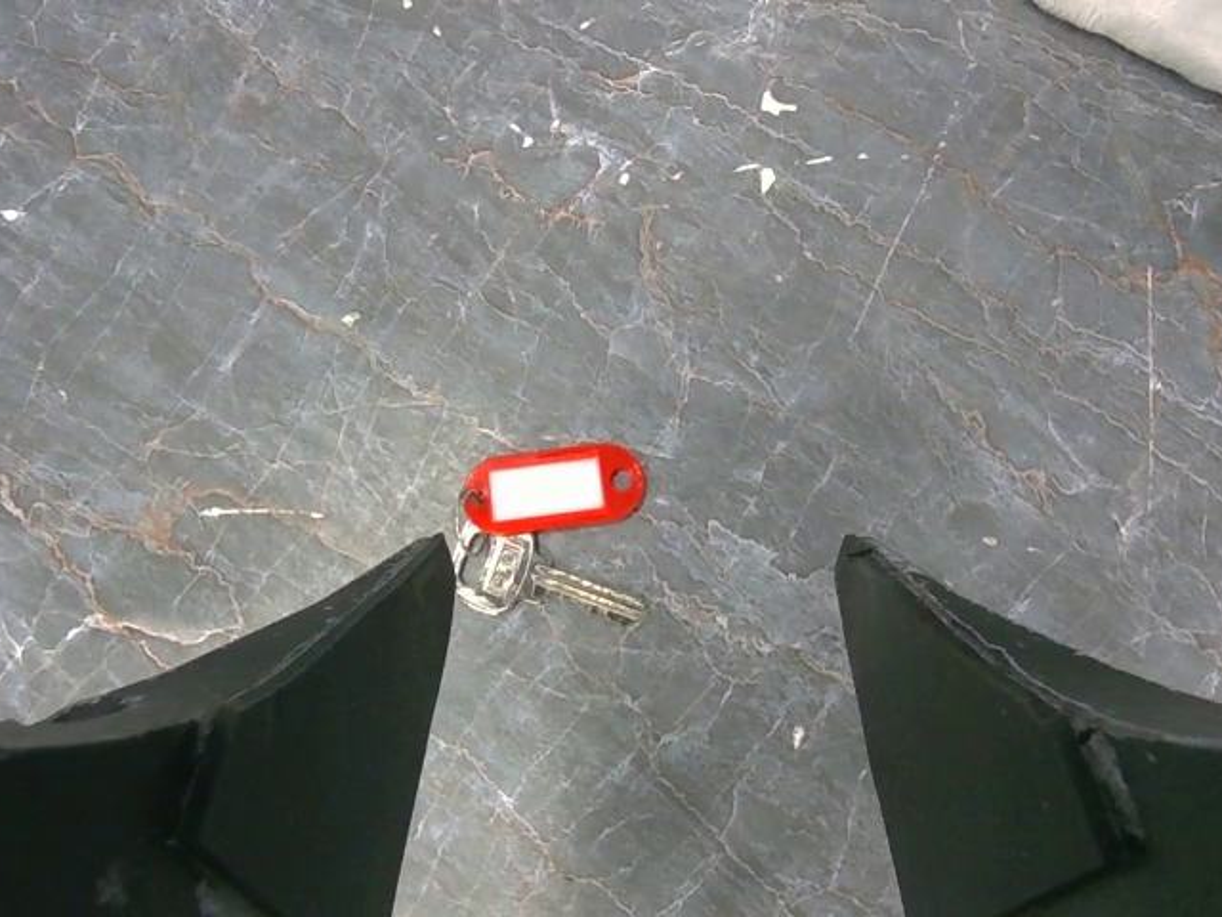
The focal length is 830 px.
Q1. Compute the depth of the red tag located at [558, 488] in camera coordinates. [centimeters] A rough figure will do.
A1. about 22 centimeters

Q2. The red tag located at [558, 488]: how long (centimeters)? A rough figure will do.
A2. about 5 centimeters

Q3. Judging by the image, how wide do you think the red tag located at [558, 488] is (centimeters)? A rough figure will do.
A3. about 2 centimeters

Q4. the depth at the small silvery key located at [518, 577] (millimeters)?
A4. about 221 millimeters

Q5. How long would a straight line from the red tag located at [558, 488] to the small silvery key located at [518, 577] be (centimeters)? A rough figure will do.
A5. about 3 centimeters

